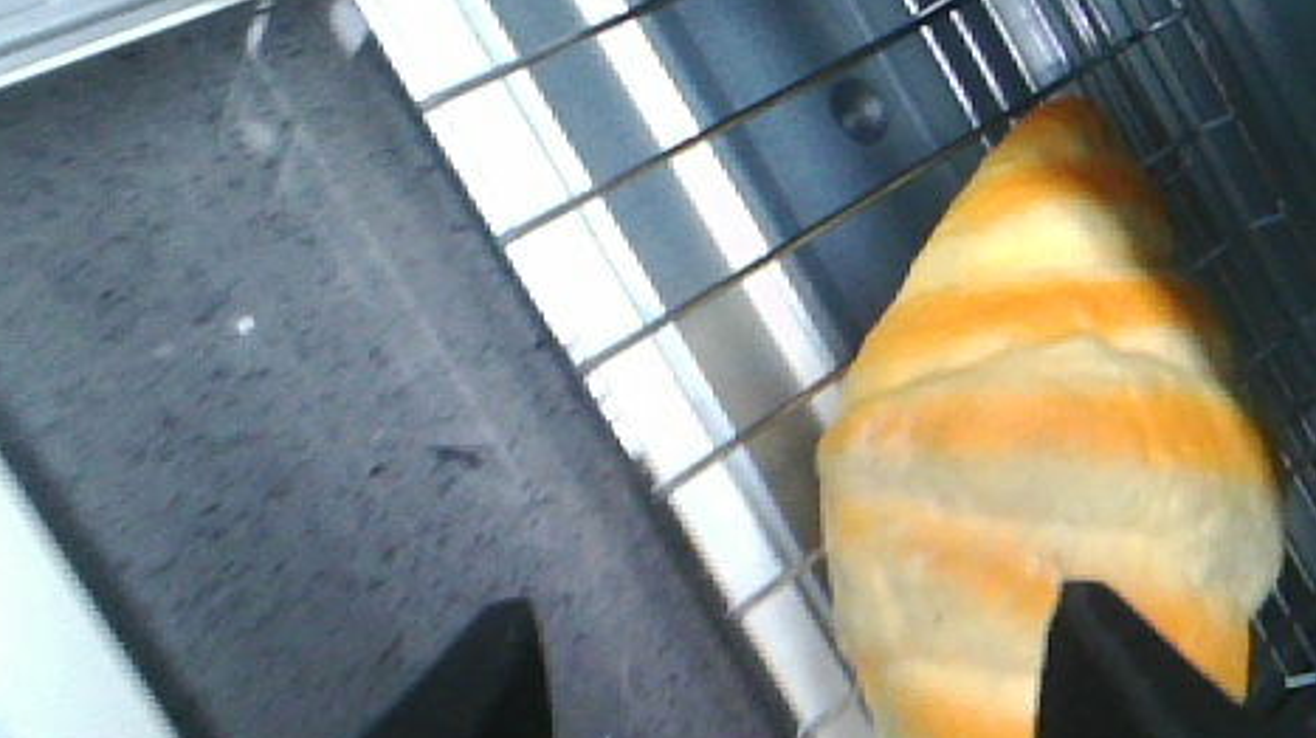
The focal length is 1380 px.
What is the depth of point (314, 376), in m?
0.26
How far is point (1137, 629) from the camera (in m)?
0.10
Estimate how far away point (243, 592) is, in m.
0.25
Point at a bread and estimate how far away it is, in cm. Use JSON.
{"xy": [1038, 432], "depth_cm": 20.1}
